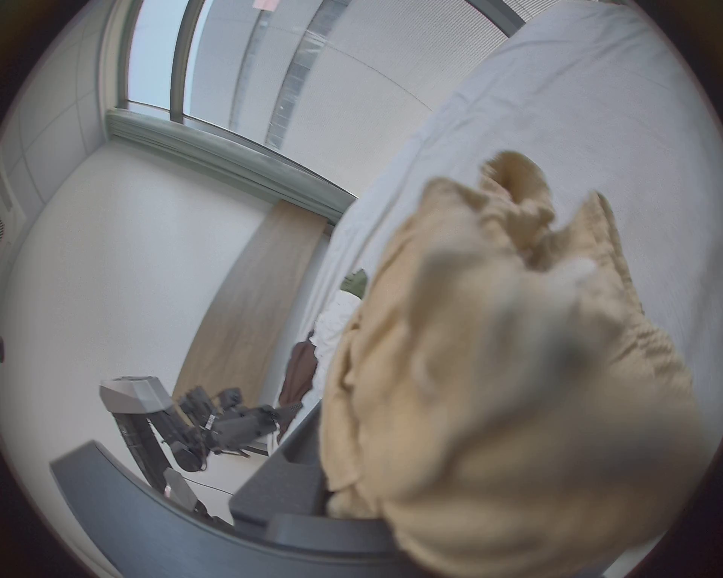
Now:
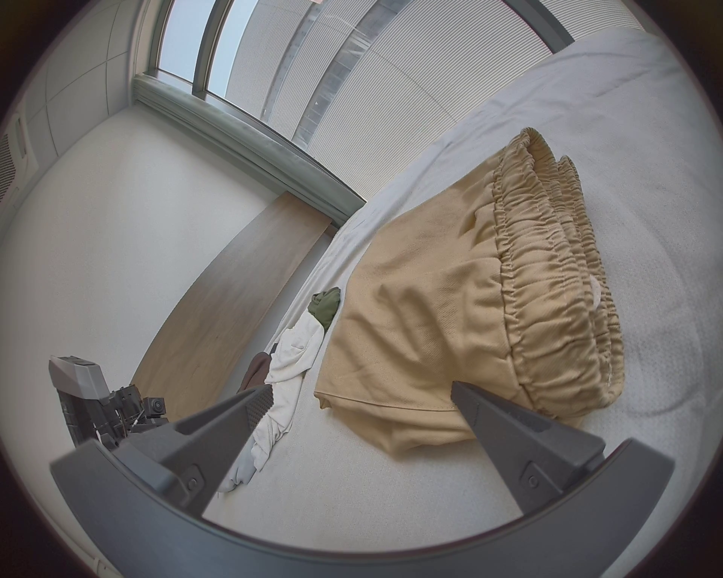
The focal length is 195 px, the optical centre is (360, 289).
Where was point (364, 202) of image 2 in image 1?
[355, 198]
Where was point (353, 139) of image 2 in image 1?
[336, 141]
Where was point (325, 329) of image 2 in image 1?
[361, 299]
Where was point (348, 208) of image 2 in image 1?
[341, 206]
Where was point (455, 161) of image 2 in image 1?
[436, 157]
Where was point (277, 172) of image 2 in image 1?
[269, 183]
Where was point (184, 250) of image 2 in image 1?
[196, 270]
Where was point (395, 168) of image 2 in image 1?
[378, 162]
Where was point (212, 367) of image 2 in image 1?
[247, 371]
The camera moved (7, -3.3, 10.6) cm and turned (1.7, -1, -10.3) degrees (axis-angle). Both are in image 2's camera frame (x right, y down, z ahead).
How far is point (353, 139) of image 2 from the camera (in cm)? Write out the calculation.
In image 1: (336, 141)
Lens distortion: too large to triangulate
Estimated depth ≈ 93.2 cm
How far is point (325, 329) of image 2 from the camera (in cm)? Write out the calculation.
In image 1: (361, 299)
Lens distortion: small
With the camera's turn undone = (361, 299) rotated by (-1.7, 1, 10.3) degrees = (362, 305)
Shift in x = 362 − 325 = 37 px
Pixels from centre = 362 − 360 = 2 px
Depth = (focal length × move right − pixels from centre × move ahead) ÷ shift = (195 × 7 − 2 × 10.6) ÷ 37 = (1365 − 21.2) ÷ 37 = 1343.8 ÷ 37 = 36.3 cm
